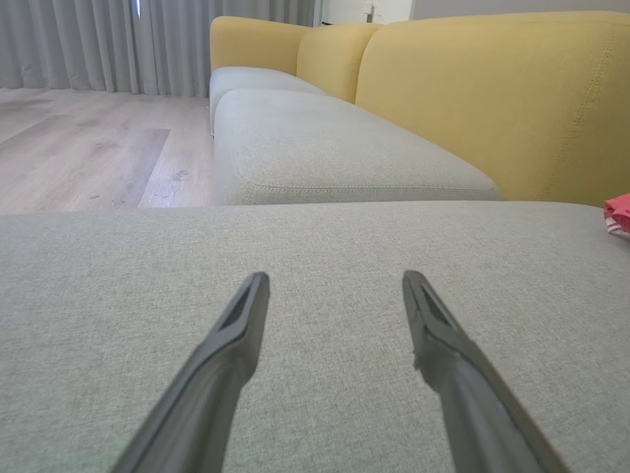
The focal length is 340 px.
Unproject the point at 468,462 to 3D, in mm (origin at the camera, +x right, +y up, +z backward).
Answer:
(29, -42, -59)

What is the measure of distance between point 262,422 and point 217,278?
0.110 meters

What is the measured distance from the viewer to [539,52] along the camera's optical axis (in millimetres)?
660

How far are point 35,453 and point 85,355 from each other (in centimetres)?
4.9

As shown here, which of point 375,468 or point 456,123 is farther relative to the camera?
point 456,123

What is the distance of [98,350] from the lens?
17.4cm

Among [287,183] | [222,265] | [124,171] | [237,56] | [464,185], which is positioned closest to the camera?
[222,265]

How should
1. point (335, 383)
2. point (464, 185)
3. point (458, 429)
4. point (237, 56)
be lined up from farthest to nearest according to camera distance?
point (237, 56) → point (464, 185) → point (335, 383) → point (458, 429)

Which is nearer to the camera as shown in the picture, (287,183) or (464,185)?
(287,183)

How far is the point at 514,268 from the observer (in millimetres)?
279

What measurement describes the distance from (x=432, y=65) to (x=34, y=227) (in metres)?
1.042

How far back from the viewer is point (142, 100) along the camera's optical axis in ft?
9.452

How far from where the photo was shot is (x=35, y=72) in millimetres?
2939

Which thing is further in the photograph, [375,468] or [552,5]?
[552,5]

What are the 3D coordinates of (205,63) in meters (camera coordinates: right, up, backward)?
(-0.999, 1.578, -3.221)

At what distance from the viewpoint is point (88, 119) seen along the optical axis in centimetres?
215.5

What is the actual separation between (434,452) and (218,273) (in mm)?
168

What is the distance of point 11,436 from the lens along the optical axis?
0.133 meters

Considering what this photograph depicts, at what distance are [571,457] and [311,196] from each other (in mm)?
466

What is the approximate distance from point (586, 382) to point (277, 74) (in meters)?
2.194

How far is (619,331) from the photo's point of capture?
220mm

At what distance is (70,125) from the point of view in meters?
2.019

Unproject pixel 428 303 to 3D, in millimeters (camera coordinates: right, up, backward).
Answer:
(30, -18, -87)
